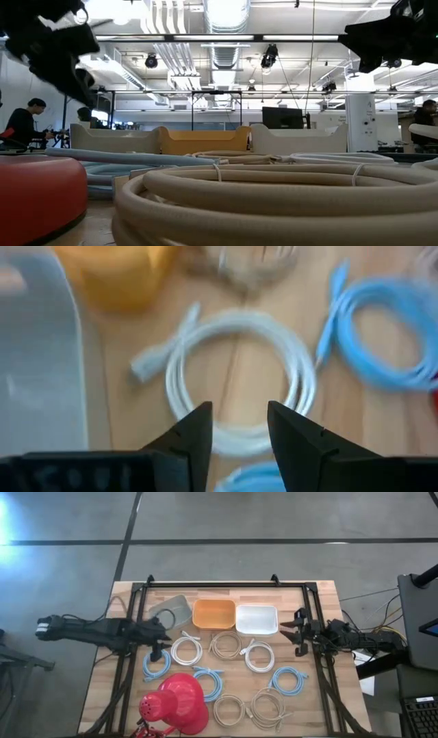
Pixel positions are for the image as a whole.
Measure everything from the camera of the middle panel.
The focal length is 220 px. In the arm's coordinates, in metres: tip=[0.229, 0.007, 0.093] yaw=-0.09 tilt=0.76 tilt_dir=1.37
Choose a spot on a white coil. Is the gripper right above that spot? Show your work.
White coil: pixel (240, 379)
Going straight down, the gripper lands at: (223, 432)
Gap right in the picture ≈ 0.018 m
Gap up in the picture ≈ 0.053 m
Picture right, in the arm's axes = (cos(yaw), sin(yaw)) = (cos(-0.09), sin(-0.09)) = (0.996, -0.090)
Picture up, in the arm's axes = (-sin(yaw), cos(yaw)) = (0.090, 0.996)
Move = gap right × picture right + gap up × picture up = 0.018 × (0.996, -0.090) + 0.053 × (0.090, 0.996) = (0.023, 0.051) m
New position = tip + move = (0.229, 0.007) + (0.023, 0.051) = (0.252, 0.058) m
Length of the move = √(0.023² + 0.051²) = 0.056 m
Lined up (within 0.02 m)? 0.056 ≥ 0.02, so no
